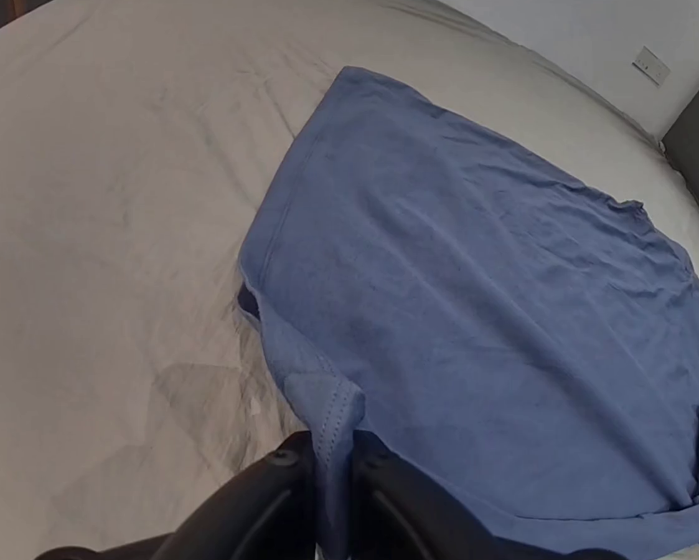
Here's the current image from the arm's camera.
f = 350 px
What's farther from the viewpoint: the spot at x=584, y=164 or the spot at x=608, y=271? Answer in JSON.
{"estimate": "spot at x=584, y=164"}
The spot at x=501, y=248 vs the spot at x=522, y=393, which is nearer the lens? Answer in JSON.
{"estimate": "spot at x=522, y=393"}
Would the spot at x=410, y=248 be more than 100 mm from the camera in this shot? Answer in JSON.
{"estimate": true}
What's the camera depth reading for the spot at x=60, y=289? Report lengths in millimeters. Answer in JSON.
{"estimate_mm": 164}
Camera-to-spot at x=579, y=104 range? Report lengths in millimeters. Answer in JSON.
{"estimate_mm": 756}
